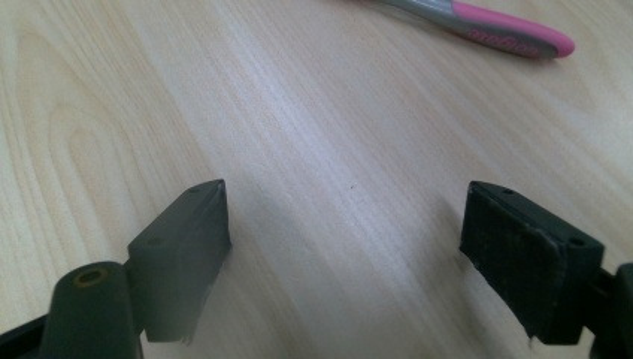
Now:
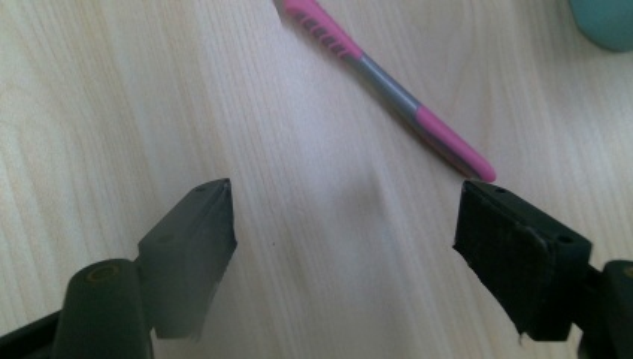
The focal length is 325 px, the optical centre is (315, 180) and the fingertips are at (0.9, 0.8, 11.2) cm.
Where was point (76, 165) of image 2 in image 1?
[125, 158]
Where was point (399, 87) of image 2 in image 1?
out of view
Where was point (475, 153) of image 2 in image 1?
[540, 26]
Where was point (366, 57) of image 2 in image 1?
out of view
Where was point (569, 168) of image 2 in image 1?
out of view
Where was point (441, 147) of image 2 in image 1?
[494, 35]
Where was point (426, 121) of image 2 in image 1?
[466, 14]
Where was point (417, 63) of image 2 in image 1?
out of view
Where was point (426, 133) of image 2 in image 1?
[471, 28]
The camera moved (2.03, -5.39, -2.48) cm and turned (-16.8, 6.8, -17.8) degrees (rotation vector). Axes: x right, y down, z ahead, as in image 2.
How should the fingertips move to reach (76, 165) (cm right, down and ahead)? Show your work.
Same point in image 1: (125, 158)
Lens distortion: small
With the camera's turn undone = (125, 158) rotated by (16.8, -6.8, 17.8) degrees = (82, -25)
Disparity in y = -25 − 165 = -190 px
Pixels from centre = -25 − 180 = -205 px
Depth = (focal length × move down − pixels from centre × move ahead) / disparity = (325 × (-5.39) − (-205) × (-2.48)) / (-190) = (-1751.75 − 508.4) / (-190) = -2260.15 / (-190) = 11.9 cm
Right of the camera = (x − centre x) × depth / focal length = (76 − 315) × 11.9 / 325 = -8.8 cm
Down from the camera = (y − centre y) × depth / focal length = (165 − 180) × 11.9 / 325 = -0.5 cm
Offset = (right, down, depth) − fingertips = (-8.8, -0.5, 11.9) − (0.9, 0.8, 11.2) = (-9.7, -1.3, 0.7) cm
Would the fingertips close on that exact spot? no
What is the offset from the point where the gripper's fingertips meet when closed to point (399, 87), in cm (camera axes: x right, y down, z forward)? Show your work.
Same point in image 1: out of view, so can't triangulate
Depth ≈ 13.3 cm
Right of the camera = (x − centre x) × depth / focal length = (399 − 315) × 13.3 / 325 = 3.4 cm
Down from the camera = (y − centre y) × depth / focal length = (87 − 180) × 13.3 / 325 = -3.8 cm
Offset = (right, down, depth) − fingertips = (3.4, -3.8, 13.3) − (0.9, 0.8, 11.2) = (2.5, -4.6, 2.1) cm
Would the fingertips close on that exact spot? no
